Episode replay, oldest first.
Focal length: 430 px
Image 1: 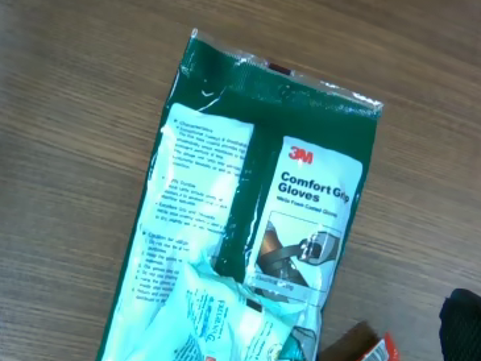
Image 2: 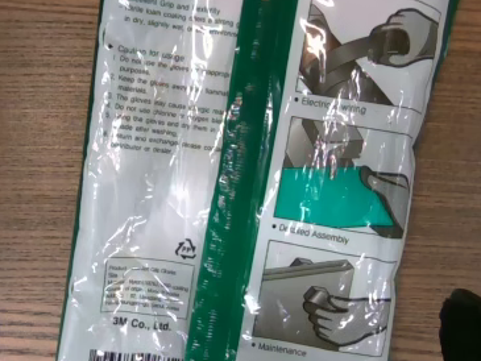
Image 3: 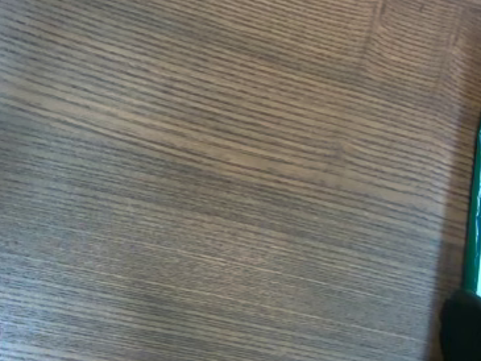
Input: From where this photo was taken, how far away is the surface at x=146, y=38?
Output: 6.7 in
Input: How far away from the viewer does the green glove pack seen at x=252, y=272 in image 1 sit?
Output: 10.1 in
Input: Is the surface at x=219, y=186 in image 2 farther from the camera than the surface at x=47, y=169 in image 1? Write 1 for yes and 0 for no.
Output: 0
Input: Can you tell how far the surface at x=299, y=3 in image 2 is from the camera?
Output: 6.0 in
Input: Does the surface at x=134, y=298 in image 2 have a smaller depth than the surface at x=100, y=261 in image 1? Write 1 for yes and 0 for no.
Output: 1
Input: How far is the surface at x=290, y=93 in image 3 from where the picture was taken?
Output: 7.1 in
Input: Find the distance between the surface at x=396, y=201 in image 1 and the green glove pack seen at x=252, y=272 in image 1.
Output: 4.4 in
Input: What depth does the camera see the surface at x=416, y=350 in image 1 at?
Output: 11.5 in
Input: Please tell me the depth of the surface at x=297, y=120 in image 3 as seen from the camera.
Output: 7.2 in
